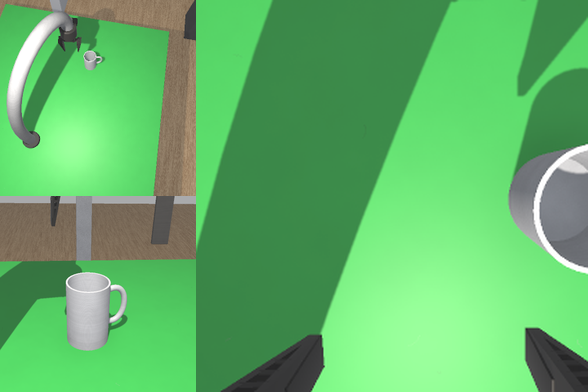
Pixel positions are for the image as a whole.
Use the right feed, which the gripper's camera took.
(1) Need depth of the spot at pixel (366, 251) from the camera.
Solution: 359 mm.
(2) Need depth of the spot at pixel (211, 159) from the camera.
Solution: 372 mm.
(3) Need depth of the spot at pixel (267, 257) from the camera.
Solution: 370 mm.
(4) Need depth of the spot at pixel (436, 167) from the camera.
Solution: 349 mm.
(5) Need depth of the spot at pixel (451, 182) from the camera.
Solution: 348 mm.
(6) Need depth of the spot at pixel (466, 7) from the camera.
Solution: 341 mm.
